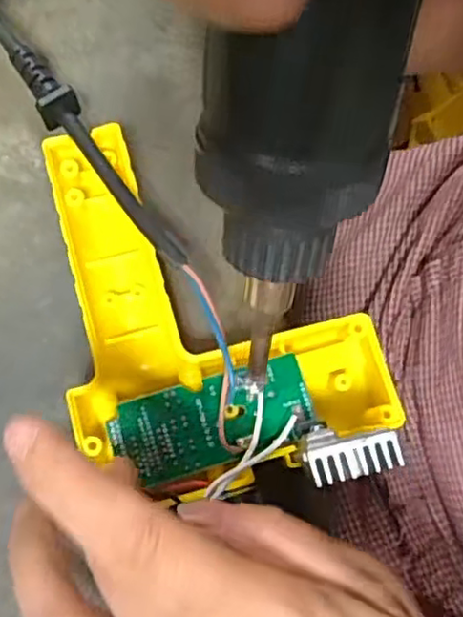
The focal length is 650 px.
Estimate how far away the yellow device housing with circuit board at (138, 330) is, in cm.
24.9
